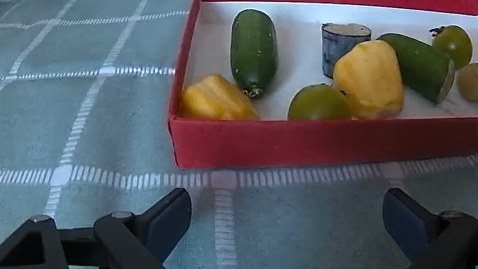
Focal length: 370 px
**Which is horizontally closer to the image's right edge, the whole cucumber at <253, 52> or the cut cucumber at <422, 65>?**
the cut cucumber

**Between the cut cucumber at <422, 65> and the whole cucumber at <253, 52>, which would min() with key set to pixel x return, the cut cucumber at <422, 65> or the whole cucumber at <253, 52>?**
the whole cucumber

